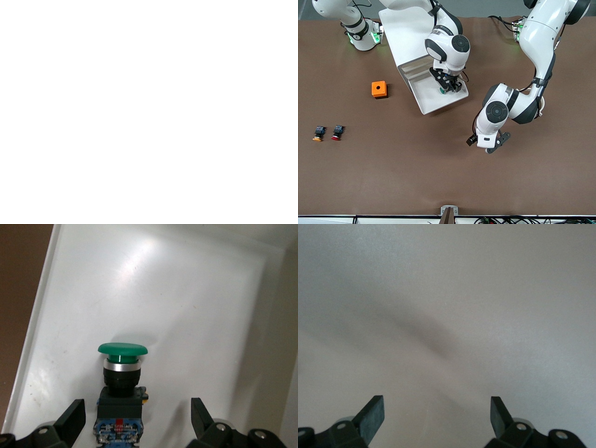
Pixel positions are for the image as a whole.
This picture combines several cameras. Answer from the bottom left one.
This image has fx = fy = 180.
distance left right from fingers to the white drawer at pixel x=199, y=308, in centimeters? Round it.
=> Right: 6 centimeters
